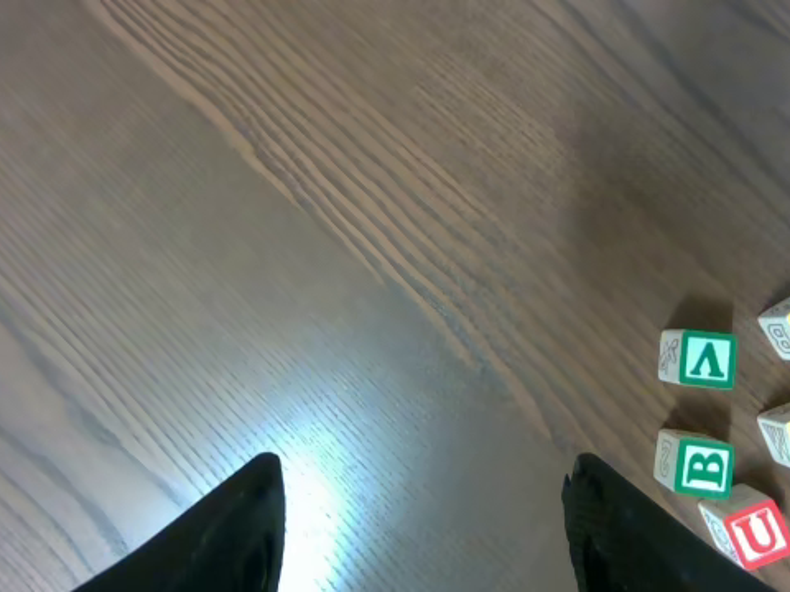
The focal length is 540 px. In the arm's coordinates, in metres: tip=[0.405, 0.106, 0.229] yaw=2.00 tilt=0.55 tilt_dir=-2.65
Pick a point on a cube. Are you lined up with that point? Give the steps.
Cube: at (700, 359)
Spot straight below the gripper: (432, 385)
Gap right in the image: about 0.147 m
Gap up in the image: about 0.018 m
Image right, in the arm's axes = (cos(yaw), sin(yaw)) = (cos(2.00), sin(2.00)) = (-0.416, 0.909)
Image up, in the arm's axes = (-sin(yaw), cos(yaw)) = (-0.909, -0.416)
Move = gap right * image right + gap up * image up = 0.147 * (-0.416, 0.909) + 0.018 * (-0.909, -0.416) = (-0.078, 0.126) m
Target = tip + move = (0.405, 0.106) + (-0.078, 0.126) = (0.327, 0.232) m
Distance to move = sqrt((-0.078)^2 + 0.126^2) = 0.148 m
Lined up (within 0.02 m)? 0.148 >= 0.02, so no
